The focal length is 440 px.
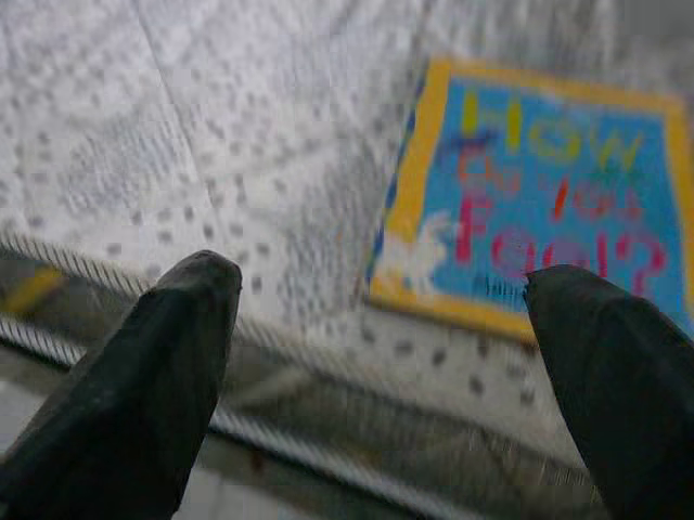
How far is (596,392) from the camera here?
75mm

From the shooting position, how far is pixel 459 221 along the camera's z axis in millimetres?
243

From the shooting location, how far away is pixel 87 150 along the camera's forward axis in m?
0.279

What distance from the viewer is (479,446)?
0.190 metres

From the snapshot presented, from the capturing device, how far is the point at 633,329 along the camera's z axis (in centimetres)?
6.7

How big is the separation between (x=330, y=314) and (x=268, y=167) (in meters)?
0.106

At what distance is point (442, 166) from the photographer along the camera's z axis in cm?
26.3

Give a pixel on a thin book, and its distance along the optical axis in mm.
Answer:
(541, 221), 243 mm

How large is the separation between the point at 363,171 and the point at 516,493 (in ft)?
0.602

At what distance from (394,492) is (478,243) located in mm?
138

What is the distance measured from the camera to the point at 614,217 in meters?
0.245

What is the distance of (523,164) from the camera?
0.265 m

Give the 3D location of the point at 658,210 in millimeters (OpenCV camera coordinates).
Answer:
(174, -25, 246)

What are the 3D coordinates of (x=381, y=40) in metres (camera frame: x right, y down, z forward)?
(0.025, -0.165, 0.338)

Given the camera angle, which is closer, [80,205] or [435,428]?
[435,428]

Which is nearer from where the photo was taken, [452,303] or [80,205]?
[452,303]

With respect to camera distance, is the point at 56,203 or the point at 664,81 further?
the point at 664,81

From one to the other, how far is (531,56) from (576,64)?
0.106 feet
